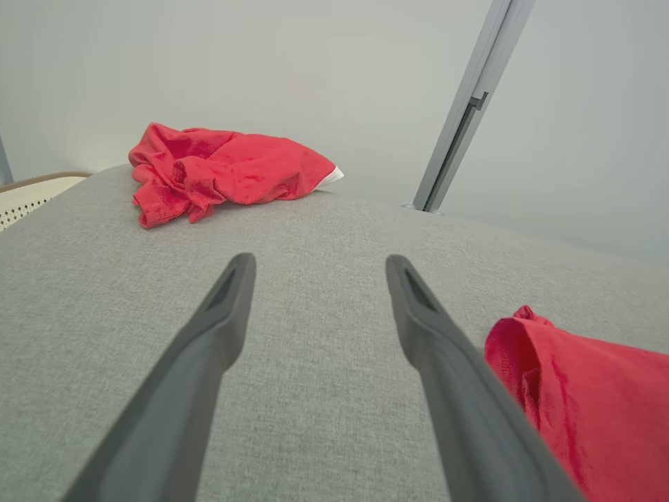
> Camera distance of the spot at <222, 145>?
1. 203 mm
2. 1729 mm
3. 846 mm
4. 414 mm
4. 414 mm
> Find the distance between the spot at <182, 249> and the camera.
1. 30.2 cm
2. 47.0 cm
1. 30.2 cm
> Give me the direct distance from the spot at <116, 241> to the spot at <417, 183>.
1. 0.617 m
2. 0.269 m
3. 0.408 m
1. 0.617 m
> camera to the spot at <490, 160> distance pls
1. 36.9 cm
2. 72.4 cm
2. 72.4 cm
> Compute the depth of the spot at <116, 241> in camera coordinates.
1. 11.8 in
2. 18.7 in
1. 11.8 in
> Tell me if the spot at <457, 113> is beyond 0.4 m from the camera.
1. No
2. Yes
2. Yes
